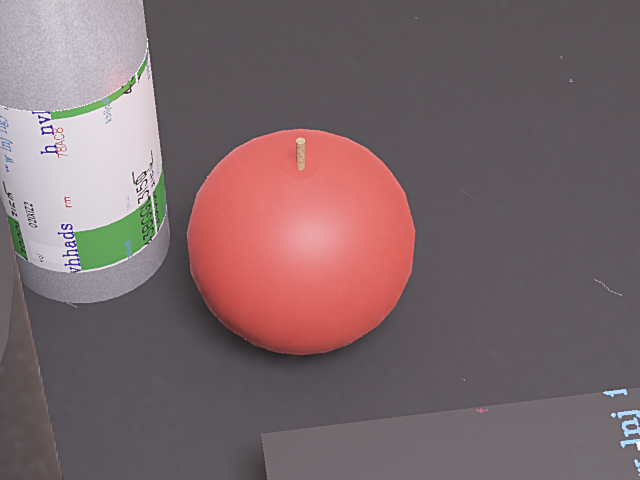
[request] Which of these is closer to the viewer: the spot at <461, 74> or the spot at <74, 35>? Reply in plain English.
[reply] Going with the spot at <74, 35>.
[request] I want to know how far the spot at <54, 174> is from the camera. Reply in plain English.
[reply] I'd estimate 368 millimetres.
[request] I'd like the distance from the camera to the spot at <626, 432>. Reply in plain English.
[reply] 348 millimetres.
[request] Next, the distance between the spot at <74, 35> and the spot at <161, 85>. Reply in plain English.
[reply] It comes to 141 millimetres.
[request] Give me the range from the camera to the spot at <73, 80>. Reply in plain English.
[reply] It's 344 millimetres away.
